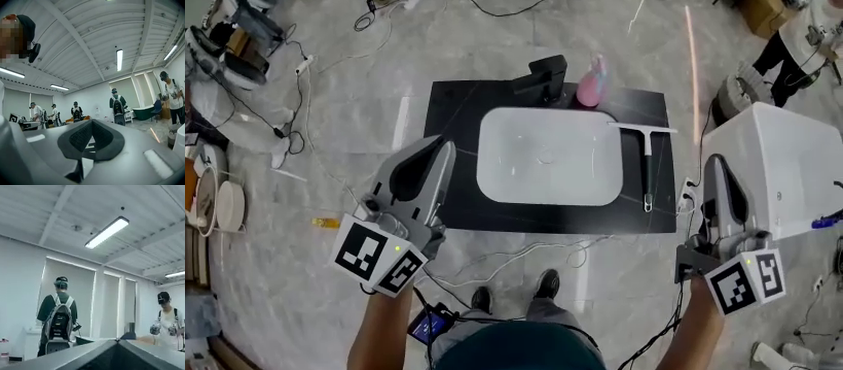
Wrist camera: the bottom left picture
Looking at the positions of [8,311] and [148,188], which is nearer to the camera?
[148,188]

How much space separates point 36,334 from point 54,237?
2098mm

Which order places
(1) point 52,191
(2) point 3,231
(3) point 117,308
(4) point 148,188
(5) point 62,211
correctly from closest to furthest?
1. (4) point 148,188
2. (1) point 52,191
3. (5) point 62,211
4. (2) point 3,231
5. (3) point 117,308

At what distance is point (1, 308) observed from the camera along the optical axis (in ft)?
8.753

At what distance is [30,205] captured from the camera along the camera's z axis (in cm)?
212.8

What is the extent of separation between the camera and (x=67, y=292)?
3594mm

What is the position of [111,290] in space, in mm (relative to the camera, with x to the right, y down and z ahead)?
(612, 424, 4324)

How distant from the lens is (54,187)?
1.708 m

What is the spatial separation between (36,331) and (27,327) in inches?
21.33

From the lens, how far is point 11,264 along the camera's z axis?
115.12 inches

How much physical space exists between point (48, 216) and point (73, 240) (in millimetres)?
902

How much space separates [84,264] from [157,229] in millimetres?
2260

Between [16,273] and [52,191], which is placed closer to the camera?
[52,191]

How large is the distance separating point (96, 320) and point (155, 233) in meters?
2.735

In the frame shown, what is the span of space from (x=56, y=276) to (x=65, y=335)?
2076mm

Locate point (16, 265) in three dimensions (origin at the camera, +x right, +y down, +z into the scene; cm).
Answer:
(-173.1, -26.1, 298.7)

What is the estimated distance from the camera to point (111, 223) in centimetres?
192.8

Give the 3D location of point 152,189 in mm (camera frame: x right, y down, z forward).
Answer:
(759, -1186, 1494)

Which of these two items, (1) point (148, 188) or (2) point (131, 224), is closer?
(1) point (148, 188)

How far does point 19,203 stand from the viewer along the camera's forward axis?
6.780 ft

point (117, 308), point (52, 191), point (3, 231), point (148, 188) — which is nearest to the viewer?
point (148, 188)

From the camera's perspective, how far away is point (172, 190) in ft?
4.637

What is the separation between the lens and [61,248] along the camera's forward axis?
10.946 feet
